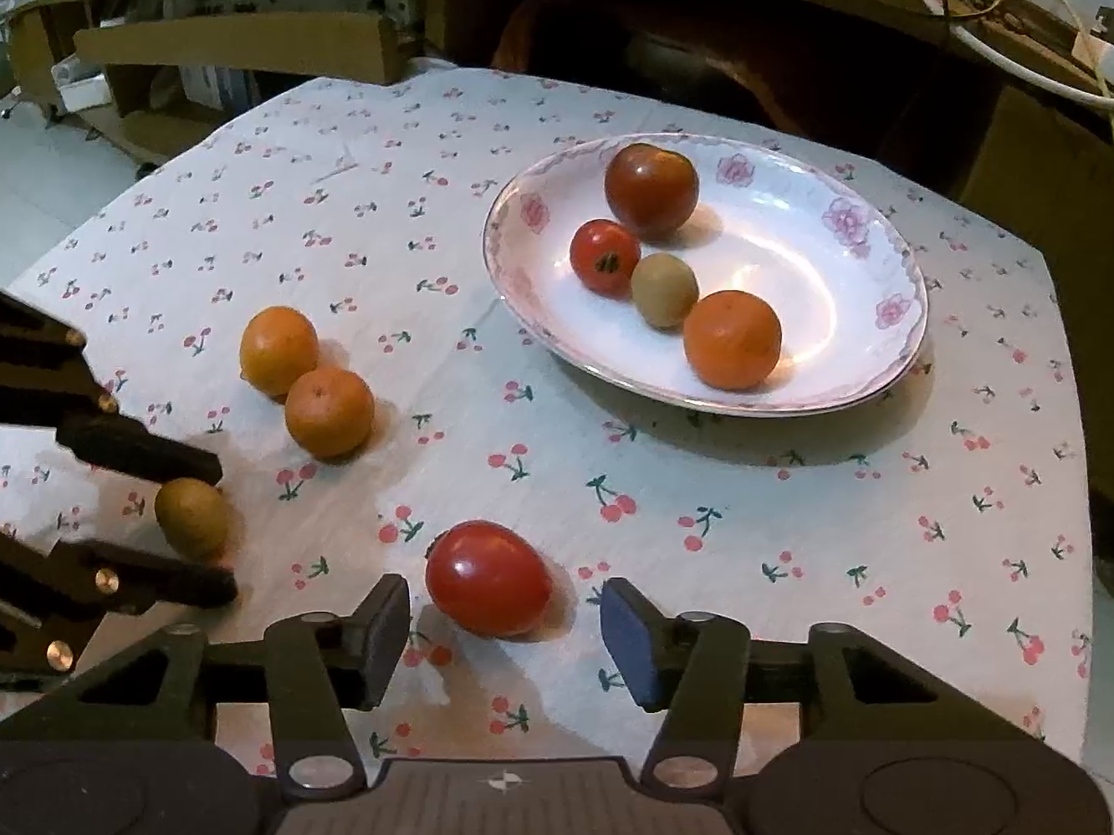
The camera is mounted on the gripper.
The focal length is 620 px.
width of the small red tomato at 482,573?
That'd be about 3.3cm.

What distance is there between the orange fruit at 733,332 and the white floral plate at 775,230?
Straight line: 10.7cm.

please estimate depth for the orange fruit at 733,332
Somewhere near 19.3cm.

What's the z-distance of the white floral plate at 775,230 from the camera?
Approximately 26.2cm.

